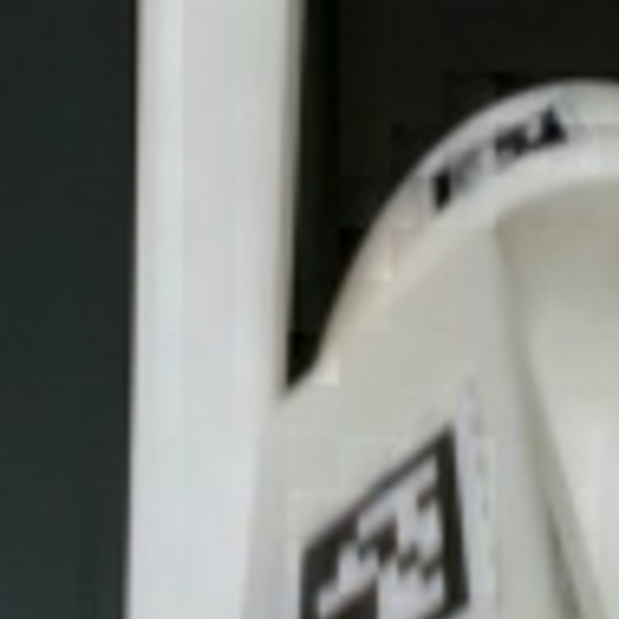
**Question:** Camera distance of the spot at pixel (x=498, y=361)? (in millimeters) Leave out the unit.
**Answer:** 113

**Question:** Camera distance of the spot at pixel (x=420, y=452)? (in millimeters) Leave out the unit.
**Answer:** 112

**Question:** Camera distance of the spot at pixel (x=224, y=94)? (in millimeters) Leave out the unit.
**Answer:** 142

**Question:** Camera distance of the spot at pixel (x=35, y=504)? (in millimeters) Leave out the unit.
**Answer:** 187

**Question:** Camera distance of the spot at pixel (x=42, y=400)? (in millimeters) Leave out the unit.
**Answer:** 184

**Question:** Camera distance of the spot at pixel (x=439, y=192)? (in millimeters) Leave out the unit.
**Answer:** 152

